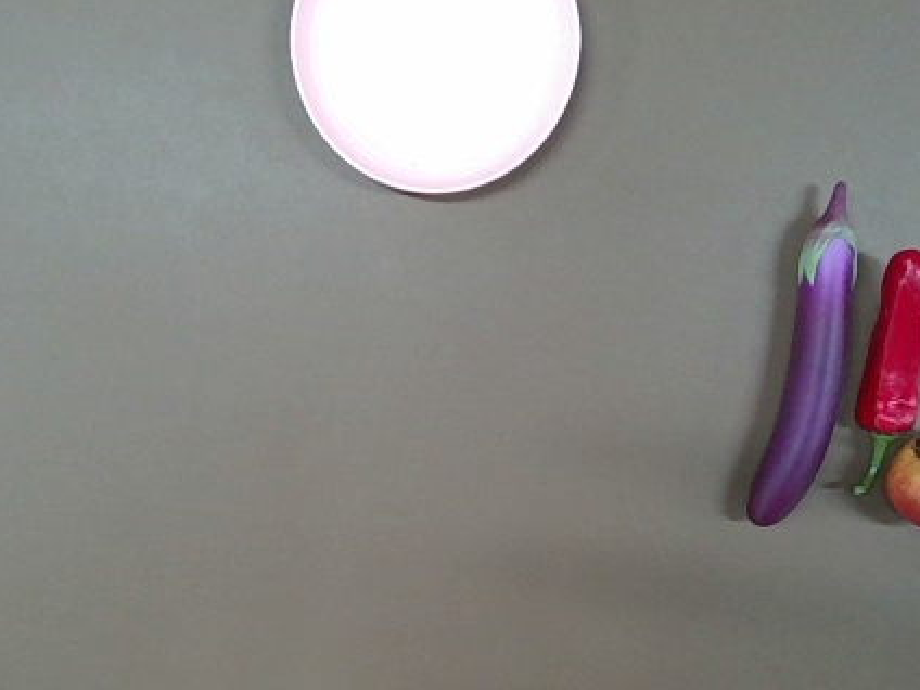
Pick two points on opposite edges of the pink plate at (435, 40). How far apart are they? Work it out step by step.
Actual size ≈ 19.6 cm
Edge pixels: (294, 59), (578, 59)
Size in pixels = 578 - 294 = 284 px
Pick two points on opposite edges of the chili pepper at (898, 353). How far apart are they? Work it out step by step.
Actual size ≈ 17.1 cm
Edge pixels: (873, 481), (919, 251)
Size in pixels = √((919 - 873)² + (481 - 251)²) = 235 px
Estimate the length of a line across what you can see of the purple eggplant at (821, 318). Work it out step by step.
Actual size ≈ 22.5 cm
Edge pixels: (780, 518), (845, 208)
Size in pixels = √((845 - 780)² + (518 - 208)²) = 317 px
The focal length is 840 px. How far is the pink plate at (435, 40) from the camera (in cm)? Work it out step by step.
Distance = focal length · actual size / size in pixels = 840 · 19.6 / 284 = 58.0 cm
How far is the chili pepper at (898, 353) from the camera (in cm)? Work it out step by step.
Distance = focal length · actual size / size in pixels = 840 · 17.1 / 235 = 61.1 cm
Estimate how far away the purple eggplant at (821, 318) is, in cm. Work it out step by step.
Distance = focal length · actual size / size in pixels = 840 · 22.5 / 317 = 59.6 cm
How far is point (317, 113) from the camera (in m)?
0.586
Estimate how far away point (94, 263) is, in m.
0.627
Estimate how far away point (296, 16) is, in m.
0.571
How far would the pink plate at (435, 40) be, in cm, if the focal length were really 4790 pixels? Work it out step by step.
Distance = focal length · actual size / size in pixels = 4790 · 19.6 / 284 = 330.6 cm
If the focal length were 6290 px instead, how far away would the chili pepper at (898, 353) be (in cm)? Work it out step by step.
Distance = focal length · actual size / size in pixels = 6290 · 17.1 / 235 = 457.7 cm
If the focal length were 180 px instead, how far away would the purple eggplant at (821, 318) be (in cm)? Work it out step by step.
Distance = focal length · actual size / size in pixels = 180 · 22.5 / 317 = 12.8 cm
